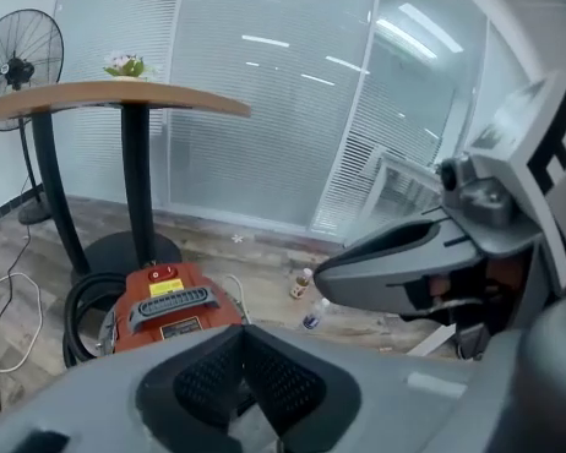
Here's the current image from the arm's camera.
For this photo, is the spot at pixel column 101, row 207 or the spot at pixel column 190, row 89 closer to the camera?
Answer: the spot at pixel column 190, row 89
How far is the spot at pixel column 101, row 207 from the spot at pixel column 190, row 89?
Answer: 143.0 centimetres
I'd like the distance from the camera to the spot at pixel column 321, row 261.
Answer: 126.8 centimetres
Work out how far the spot at pixel column 364, row 251 is from the camera's viewpoint.
Answer: 14.8 centimetres
Who's closer to the camera, the spot at pixel column 254, row 225 or the spot at pixel column 107, row 285?
Answer: the spot at pixel column 107, row 285
please estimate depth for the spot at pixel column 241, row 222
Answer: 133.3 centimetres
